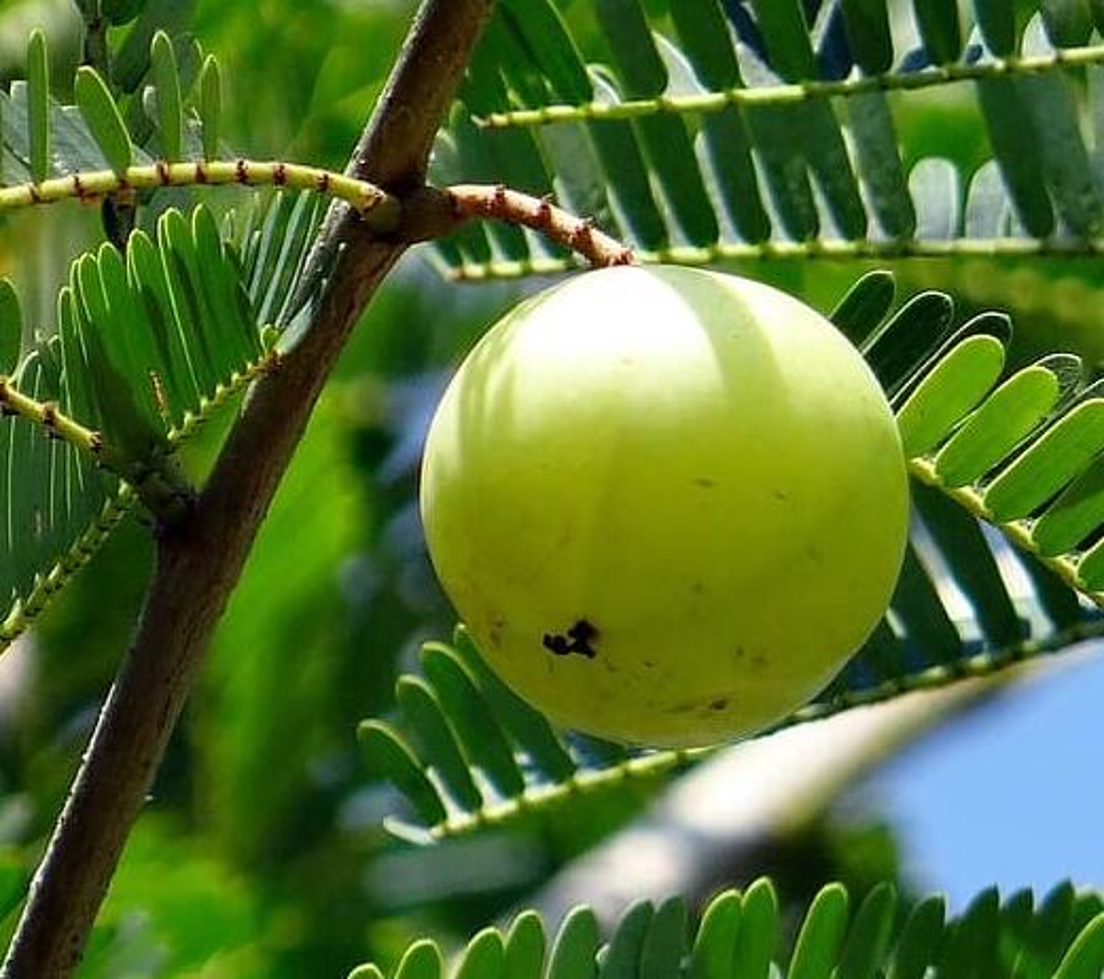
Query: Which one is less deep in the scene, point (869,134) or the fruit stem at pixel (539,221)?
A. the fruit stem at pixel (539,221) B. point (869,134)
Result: A. the fruit stem at pixel (539,221)
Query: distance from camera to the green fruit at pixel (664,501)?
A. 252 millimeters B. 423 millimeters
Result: A. 252 millimeters
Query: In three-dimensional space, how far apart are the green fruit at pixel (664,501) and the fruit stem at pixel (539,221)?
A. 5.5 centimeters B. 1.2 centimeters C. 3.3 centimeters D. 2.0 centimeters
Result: C. 3.3 centimeters
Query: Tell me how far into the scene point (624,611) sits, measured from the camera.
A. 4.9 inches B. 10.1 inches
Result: B. 10.1 inches
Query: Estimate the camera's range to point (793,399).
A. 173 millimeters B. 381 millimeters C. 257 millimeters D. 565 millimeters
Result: C. 257 millimeters
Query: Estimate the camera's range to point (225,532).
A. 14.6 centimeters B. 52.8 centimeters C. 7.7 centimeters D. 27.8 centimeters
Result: D. 27.8 centimeters
